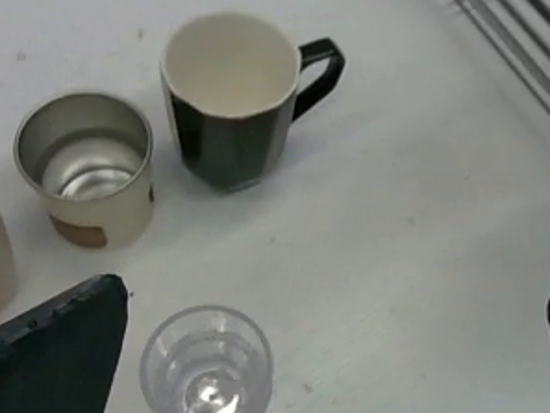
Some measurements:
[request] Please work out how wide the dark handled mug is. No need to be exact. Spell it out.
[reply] Eighty-seven millimetres.
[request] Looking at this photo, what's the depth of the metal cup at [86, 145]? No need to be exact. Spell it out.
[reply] Four hundred sixty-seven millimetres.
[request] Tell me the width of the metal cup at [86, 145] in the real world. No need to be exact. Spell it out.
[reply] Seventy-eight millimetres.
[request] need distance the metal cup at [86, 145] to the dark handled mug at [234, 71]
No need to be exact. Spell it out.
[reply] One hundred eleven millimetres.
